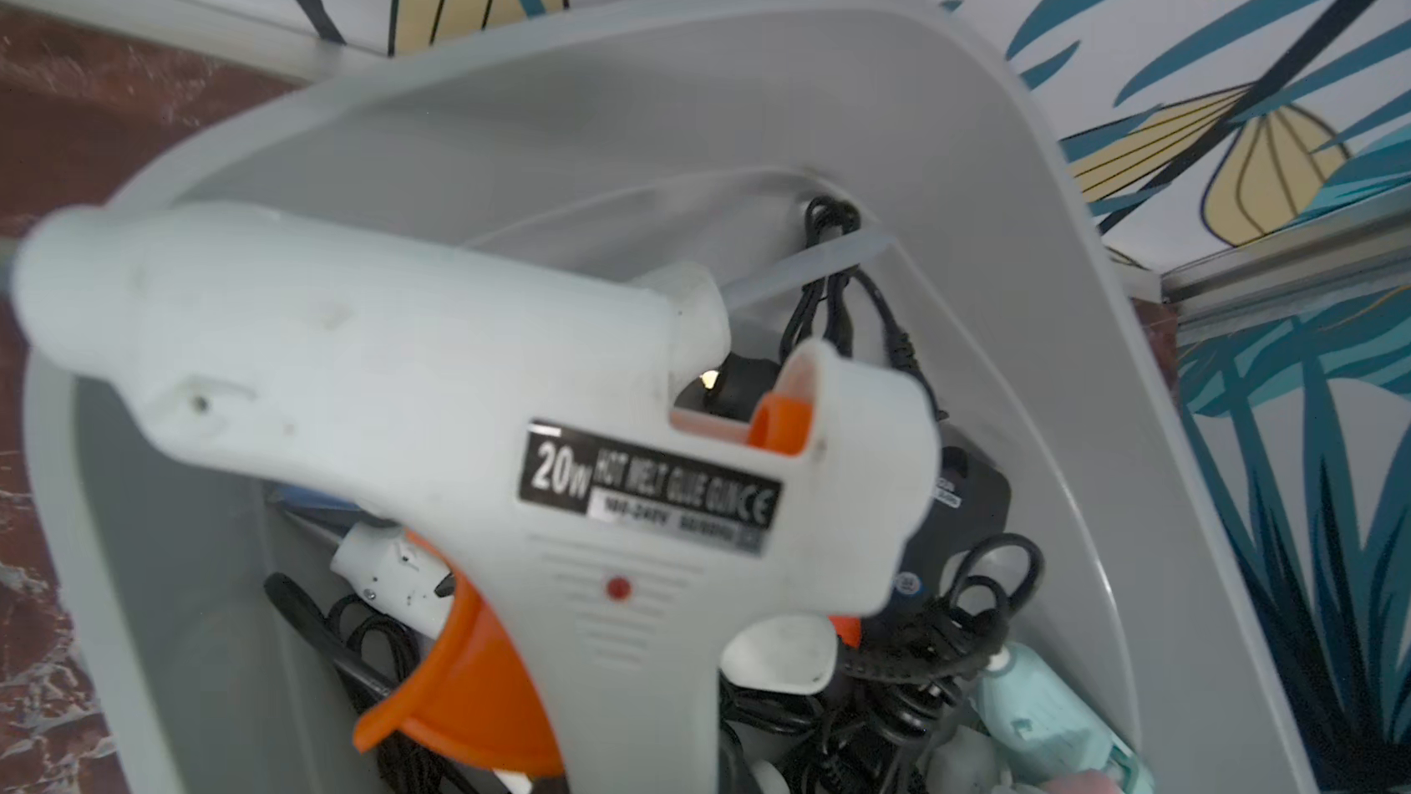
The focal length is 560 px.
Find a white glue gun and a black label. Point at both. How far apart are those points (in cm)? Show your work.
White glue gun: at (446, 384), depth ≈ 6.2 cm
Black label: at (618, 482), depth ≈ 6.4 cm
Gap in the image plane ≈ 2.1 cm
Depth gap = 6.4 - 6.2 = 0.2 cm
Distance = sqrt(gap in the image plane^2 + depth gap^2) = sqrt(2.1^2 + 0.2^2) = 2.1 cm
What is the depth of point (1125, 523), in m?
0.236
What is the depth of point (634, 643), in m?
0.067
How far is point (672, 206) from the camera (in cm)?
25.1
